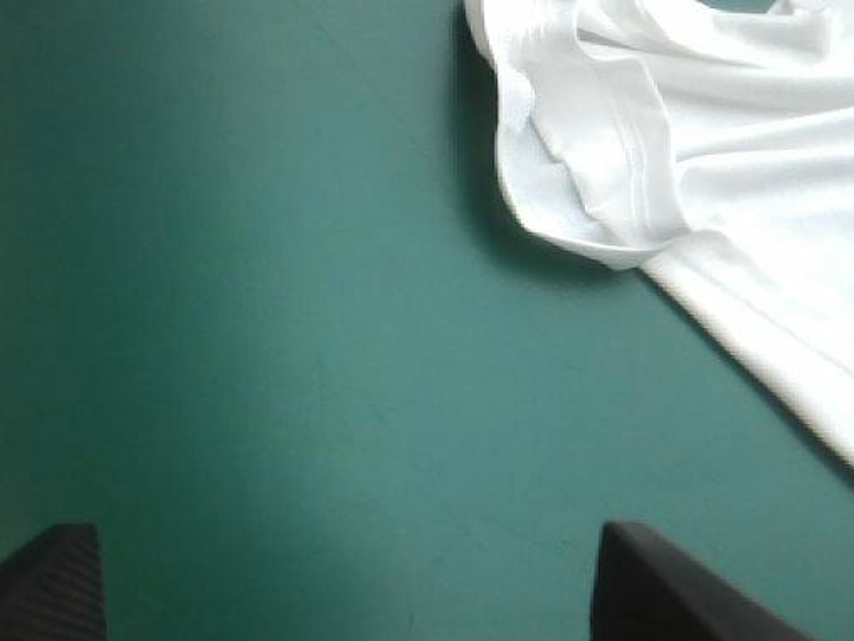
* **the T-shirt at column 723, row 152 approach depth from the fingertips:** 0.299 metres.
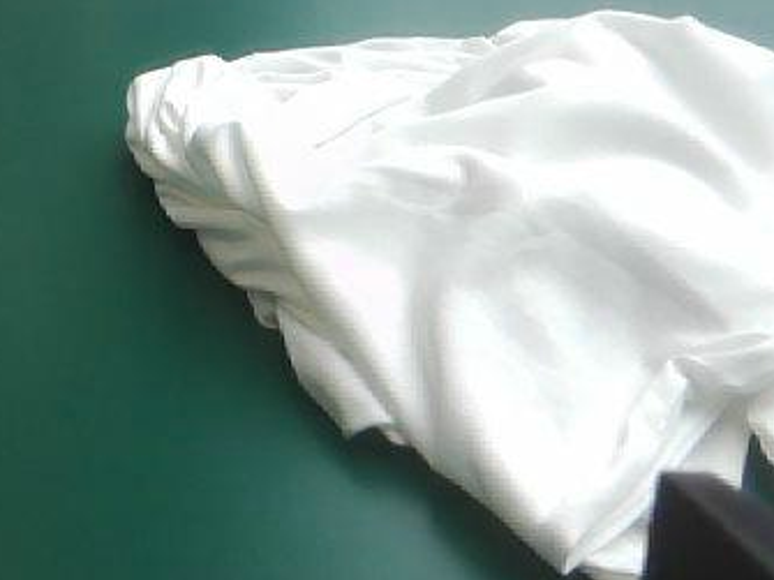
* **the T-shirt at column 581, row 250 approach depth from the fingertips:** 0.252 metres.
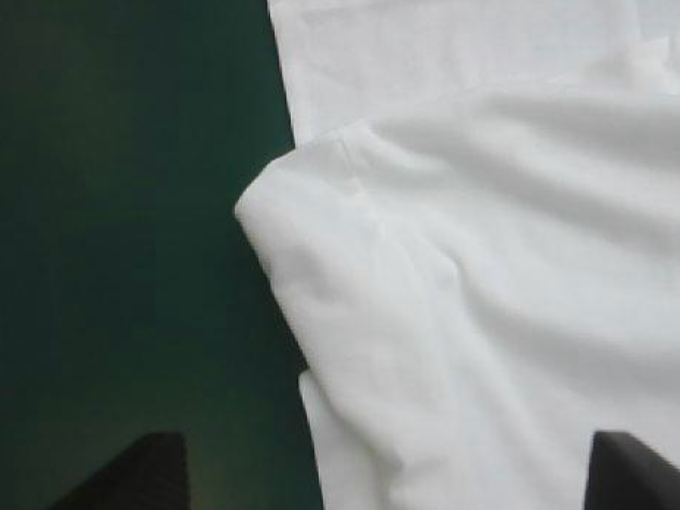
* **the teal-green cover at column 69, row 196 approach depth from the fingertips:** 0.239 metres.
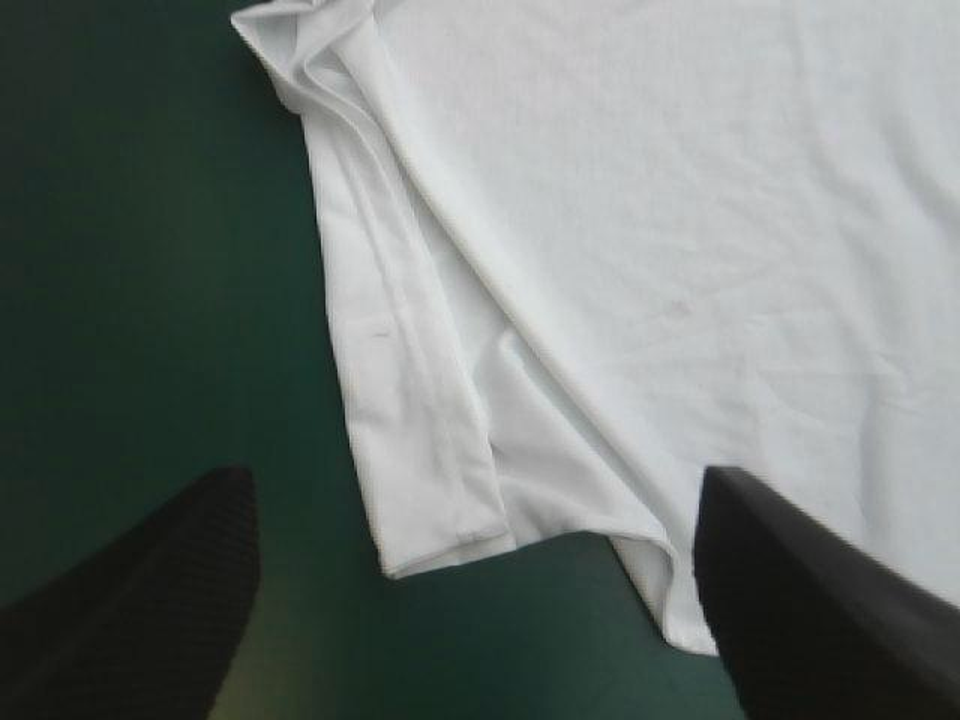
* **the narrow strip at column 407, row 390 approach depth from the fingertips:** 0.227 metres.
